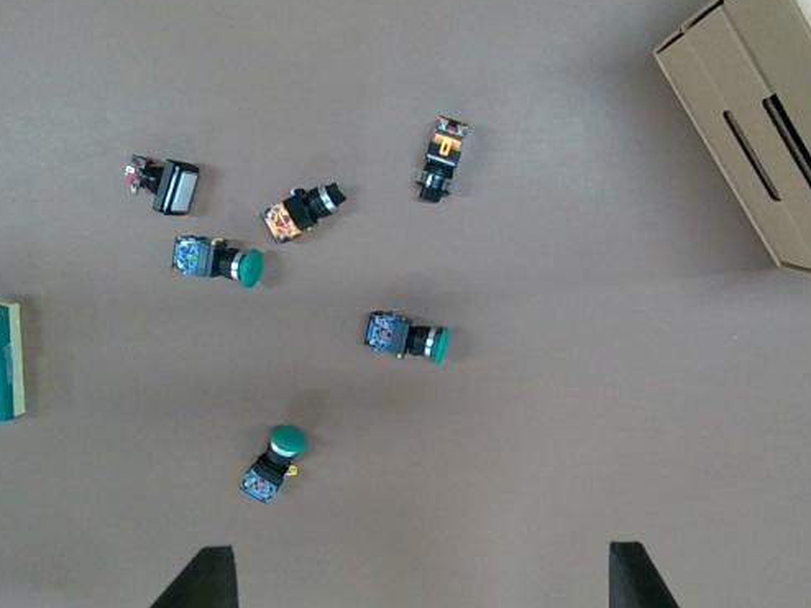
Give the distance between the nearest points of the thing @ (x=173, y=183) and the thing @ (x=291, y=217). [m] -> 0.074 m
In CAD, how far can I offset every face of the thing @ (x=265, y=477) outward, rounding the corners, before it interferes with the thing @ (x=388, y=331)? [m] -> 0.121 m
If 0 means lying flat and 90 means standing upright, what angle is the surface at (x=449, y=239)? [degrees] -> 0°
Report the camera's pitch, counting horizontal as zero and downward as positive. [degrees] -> 78°
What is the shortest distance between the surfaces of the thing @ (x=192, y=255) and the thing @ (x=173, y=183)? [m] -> 0.022 m
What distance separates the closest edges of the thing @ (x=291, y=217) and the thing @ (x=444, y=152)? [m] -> 0.071 m
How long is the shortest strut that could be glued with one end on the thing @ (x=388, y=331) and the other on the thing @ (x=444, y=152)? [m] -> 0.112 m
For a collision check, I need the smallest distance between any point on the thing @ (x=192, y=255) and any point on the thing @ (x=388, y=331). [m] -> 0.113 m
